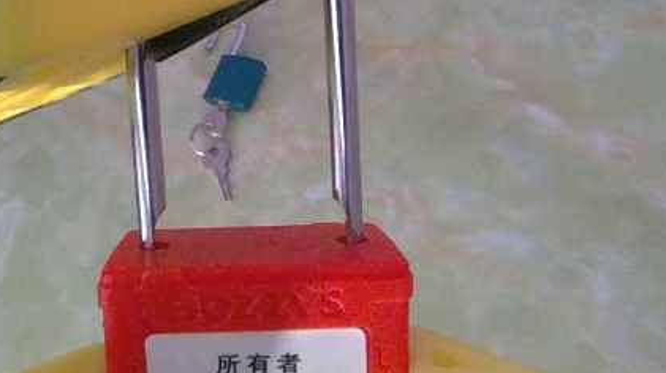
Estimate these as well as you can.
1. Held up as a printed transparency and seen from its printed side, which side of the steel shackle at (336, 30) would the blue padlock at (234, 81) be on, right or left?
left
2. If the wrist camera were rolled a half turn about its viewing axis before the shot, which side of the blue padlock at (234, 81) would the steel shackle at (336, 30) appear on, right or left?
left
